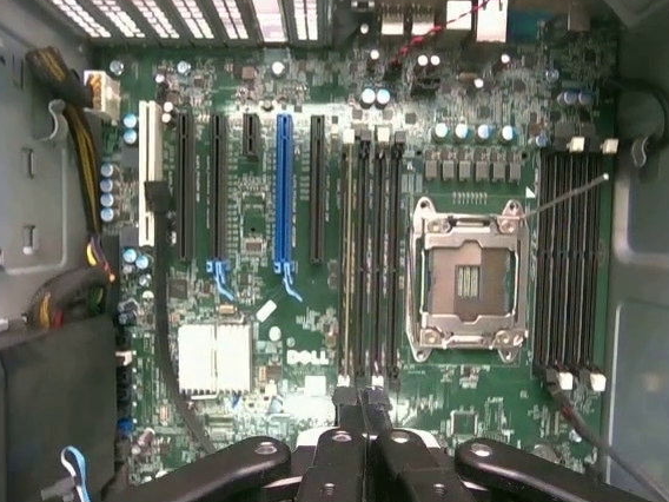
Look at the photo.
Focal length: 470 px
Query: How far apart, point to point, are the spot at pixel [187, 475] and the spot at pixel [408, 424]?
1) 44.2 cm
2) 12.1 cm
3) 23.1 cm
4) 84.7 cm
Result: 3) 23.1 cm
Query: which one closer to camera, the spot at pixel [408, 424] or the spot at pixel [187, 475]?
1) the spot at pixel [408, 424]
2) the spot at pixel [187, 475]
Result: 2) the spot at pixel [187, 475]
Query: When you look at this photo, can you tell me which of the two, the spot at pixel [134, 5] or the spot at pixel [431, 310], is positioned farther away from the camera that took it?
1) the spot at pixel [134, 5]
2) the spot at pixel [431, 310]
Result: 2) the spot at pixel [431, 310]
Query: How far apart, point to point, are the spot at pixel [134, 5] and the spot at pixel [258, 47]?
1) 4.3 cm
2) 2.4 cm
3) 1.3 cm
4) 7.6 cm
Result: 4) 7.6 cm
